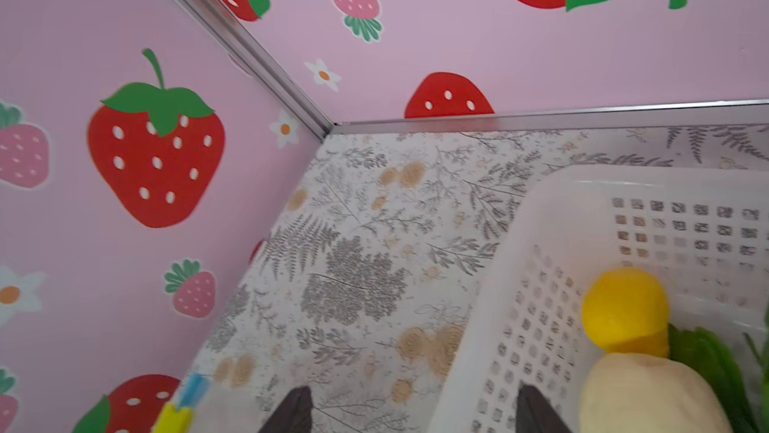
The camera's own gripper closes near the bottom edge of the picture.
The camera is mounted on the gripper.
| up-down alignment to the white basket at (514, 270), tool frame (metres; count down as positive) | +0.07 |
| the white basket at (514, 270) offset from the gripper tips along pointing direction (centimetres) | 13 |
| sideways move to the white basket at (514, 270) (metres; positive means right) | +0.06 |
